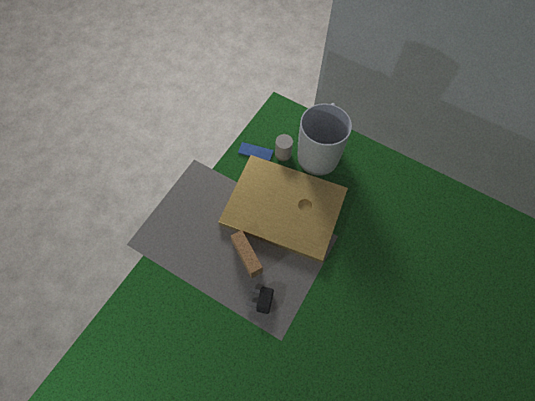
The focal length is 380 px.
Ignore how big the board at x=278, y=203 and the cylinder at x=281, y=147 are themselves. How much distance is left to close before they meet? 1.8cm
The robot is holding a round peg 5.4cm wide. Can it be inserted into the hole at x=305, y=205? no
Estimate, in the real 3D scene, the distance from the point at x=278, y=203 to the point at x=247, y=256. 11.9cm
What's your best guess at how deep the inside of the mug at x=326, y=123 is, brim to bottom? 10.6cm
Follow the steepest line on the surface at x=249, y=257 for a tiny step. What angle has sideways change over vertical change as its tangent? 89°
